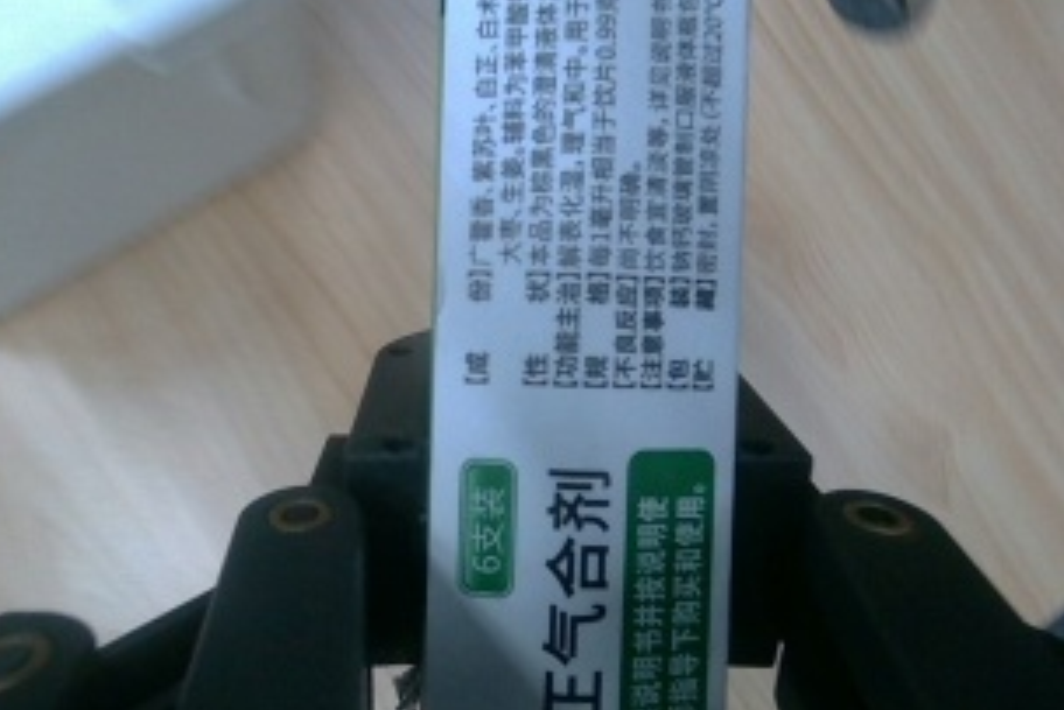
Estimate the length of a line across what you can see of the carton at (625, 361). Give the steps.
Real size ≈ 2.9 cm
Endpoints: (436, 356), (736, 364)
Apparent size = sqrt((736 - 436)^2 + (364 - 356)^2) = 300 px
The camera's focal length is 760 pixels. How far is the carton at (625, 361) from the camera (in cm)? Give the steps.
Distance = focal length * real size / apparent size = 760 * 2.9 / 300 = 7.3 cm
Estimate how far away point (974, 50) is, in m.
0.316
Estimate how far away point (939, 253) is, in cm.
30.7
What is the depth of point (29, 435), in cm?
26.7
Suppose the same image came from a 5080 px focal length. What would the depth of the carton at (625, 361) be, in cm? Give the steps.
Distance = focal length * real size / apparent size = 5080 * 2.9 / 300 = 49.1 cm
